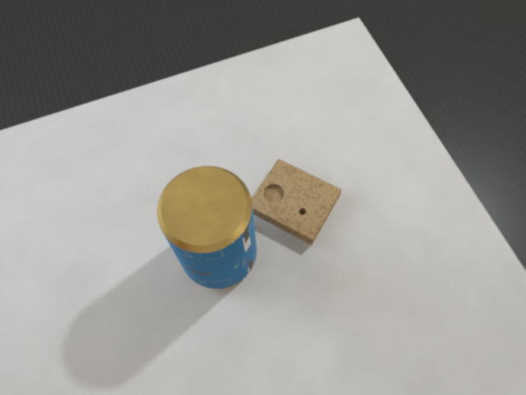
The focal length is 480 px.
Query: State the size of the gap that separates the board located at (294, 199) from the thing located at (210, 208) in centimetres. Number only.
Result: 1.5
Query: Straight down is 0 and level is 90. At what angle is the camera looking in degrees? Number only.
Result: 26
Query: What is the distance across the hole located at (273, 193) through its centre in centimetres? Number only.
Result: 2.1
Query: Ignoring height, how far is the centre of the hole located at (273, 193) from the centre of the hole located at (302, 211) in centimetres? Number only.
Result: 3.4
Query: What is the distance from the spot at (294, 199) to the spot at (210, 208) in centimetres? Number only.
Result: 12.9
